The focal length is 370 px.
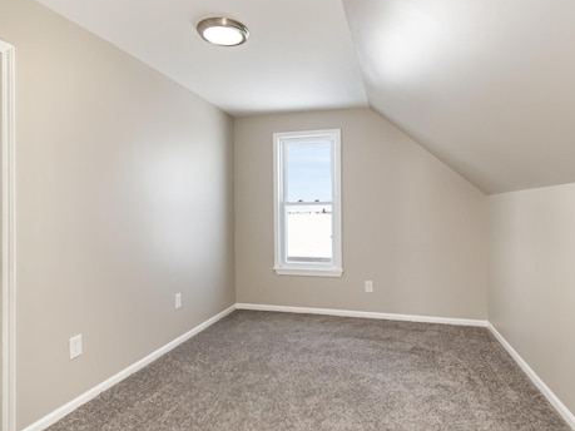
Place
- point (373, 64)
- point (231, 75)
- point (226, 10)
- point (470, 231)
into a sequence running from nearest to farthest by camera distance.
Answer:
point (226, 10) < point (373, 64) < point (231, 75) < point (470, 231)

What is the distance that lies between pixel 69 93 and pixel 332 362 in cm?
251

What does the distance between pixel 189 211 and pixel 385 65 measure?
2076mm

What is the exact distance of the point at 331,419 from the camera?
2.08 m

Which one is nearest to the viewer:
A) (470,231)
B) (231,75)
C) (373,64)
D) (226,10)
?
(226,10)

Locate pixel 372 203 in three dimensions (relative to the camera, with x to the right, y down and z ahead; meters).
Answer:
(0.90, -0.13, 3.96)

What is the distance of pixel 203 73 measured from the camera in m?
2.96

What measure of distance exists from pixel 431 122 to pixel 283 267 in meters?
2.31

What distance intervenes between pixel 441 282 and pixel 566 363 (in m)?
1.76

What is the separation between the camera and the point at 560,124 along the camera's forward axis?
1462 millimetres

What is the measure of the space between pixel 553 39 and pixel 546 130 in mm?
671

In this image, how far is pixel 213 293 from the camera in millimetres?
3859

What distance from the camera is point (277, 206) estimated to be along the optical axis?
13.9ft

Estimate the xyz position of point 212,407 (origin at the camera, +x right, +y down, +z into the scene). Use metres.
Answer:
(-0.44, 1.12, 2.21)

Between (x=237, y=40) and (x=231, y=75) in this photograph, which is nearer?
(x=237, y=40)

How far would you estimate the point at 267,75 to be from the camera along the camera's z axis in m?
3.01

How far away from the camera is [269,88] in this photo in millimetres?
3314

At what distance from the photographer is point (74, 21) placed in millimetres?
2148

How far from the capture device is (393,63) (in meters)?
2.10

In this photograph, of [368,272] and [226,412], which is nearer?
[226,412]

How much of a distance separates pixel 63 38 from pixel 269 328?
9.25 feet

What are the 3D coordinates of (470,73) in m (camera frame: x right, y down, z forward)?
(0.79, -0.61, 1.59)

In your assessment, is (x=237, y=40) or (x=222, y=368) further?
(x=222, y=368)
